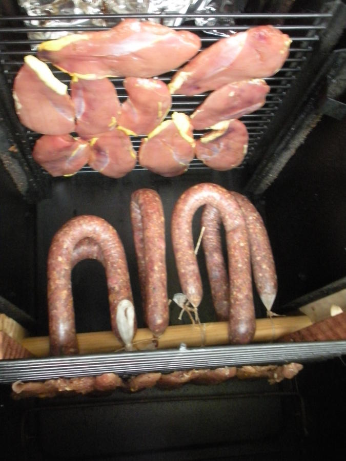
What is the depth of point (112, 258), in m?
0.68
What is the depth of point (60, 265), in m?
0.68
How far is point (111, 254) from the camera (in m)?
0.68
